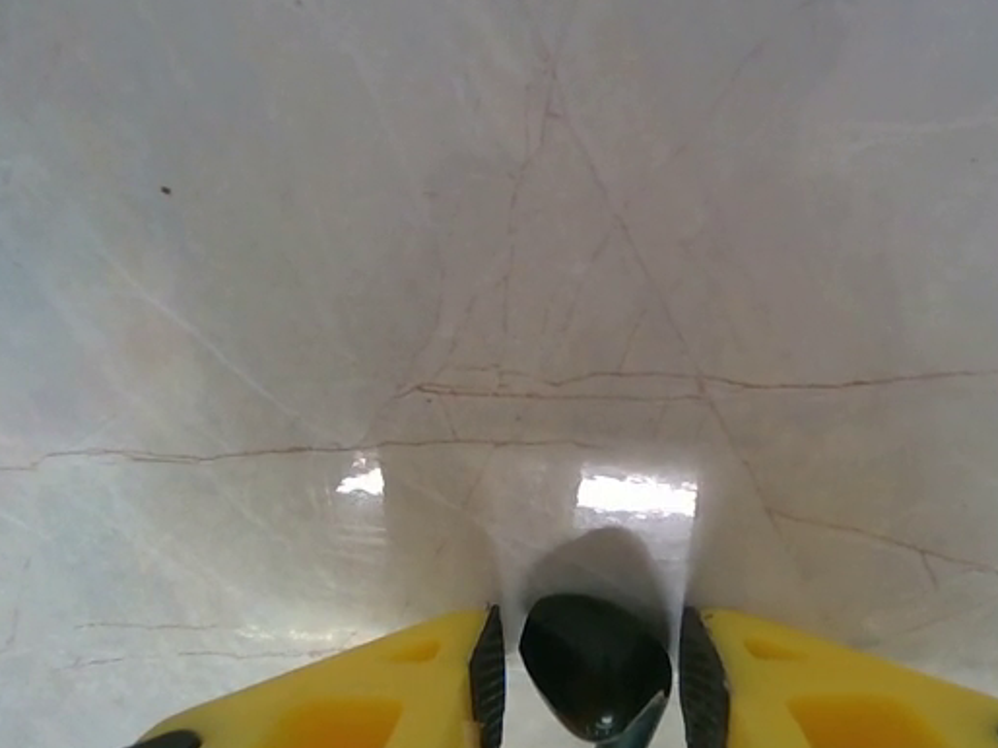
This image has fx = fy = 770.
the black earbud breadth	15 mm
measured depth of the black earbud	85 mm
